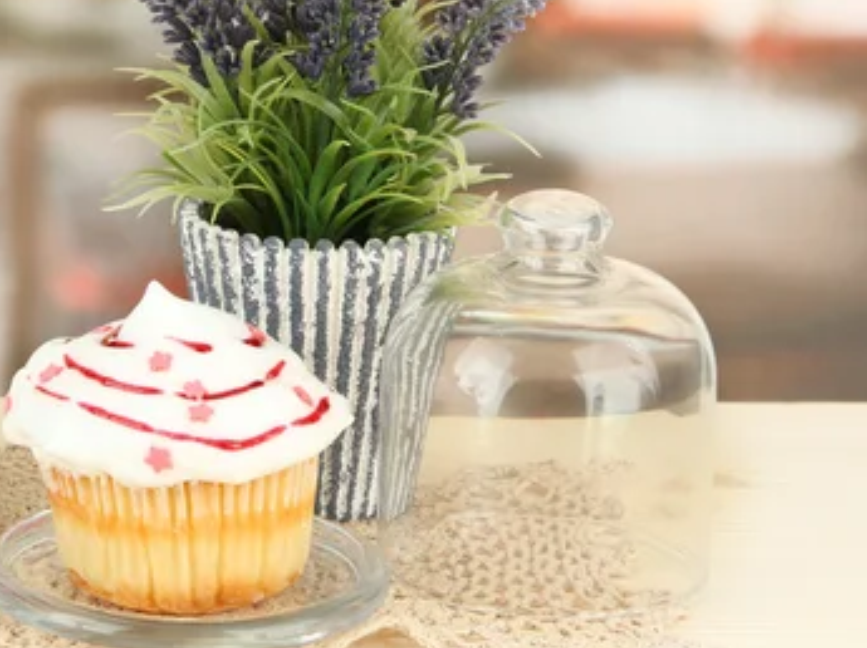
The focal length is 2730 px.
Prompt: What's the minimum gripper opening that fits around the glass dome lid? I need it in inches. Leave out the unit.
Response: 4

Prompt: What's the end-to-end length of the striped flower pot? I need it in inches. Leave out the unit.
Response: 4

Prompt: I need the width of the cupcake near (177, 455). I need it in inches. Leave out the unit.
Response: 4

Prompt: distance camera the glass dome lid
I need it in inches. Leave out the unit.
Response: 32

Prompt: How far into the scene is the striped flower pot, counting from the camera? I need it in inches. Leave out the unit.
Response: 33

